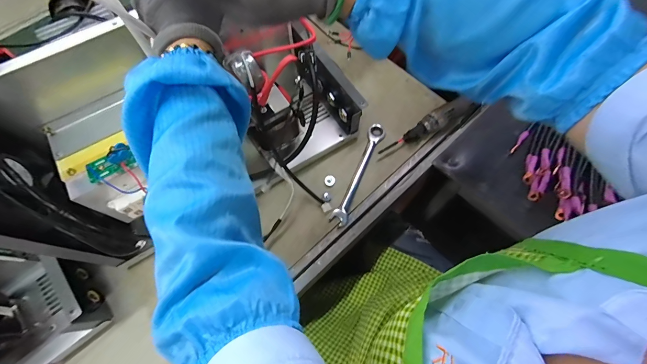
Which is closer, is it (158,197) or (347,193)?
(158,197)

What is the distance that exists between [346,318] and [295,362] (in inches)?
19.43

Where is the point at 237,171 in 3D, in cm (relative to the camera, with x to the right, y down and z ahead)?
(-8.2, -1.0, 27.9)

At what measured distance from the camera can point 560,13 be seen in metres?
0.235

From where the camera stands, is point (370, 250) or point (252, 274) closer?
point (252, 274)

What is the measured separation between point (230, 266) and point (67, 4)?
0.486 m

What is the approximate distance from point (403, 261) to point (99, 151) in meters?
0.589

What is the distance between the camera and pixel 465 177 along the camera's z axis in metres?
0.554

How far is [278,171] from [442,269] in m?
0.393

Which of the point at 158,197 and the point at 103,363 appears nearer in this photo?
the point at 158,197

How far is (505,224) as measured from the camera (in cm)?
54.2

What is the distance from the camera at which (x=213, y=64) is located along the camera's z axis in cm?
26.7

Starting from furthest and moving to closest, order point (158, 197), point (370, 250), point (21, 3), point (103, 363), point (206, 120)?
point (21, 3), point (370, 250), point (103, 363), point (206, 120), point (158, 197)

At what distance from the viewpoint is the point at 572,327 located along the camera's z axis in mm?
165

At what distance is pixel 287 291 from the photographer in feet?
0.750

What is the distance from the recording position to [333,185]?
570 millimetres

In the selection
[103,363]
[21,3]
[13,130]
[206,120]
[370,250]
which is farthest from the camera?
[21,3]

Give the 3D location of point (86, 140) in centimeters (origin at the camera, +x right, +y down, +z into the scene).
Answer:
(-33.9, -5.9, 41.9)

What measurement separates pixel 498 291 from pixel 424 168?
36.5 cm

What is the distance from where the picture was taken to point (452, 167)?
56.8cm

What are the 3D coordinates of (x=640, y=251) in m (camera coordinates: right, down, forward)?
(0.223, 0.049, 0.206)

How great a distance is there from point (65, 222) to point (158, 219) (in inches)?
10.64

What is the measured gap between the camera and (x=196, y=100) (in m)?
0.264
